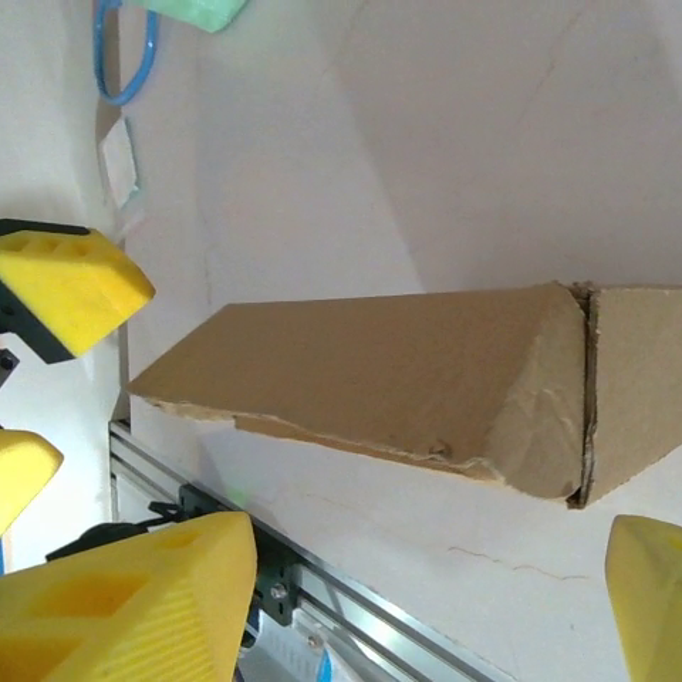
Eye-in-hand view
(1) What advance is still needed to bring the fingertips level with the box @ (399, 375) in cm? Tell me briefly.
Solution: Roughly 3.9 cm.
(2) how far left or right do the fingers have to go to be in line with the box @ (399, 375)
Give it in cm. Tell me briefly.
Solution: 0.7 cm to the left or so.
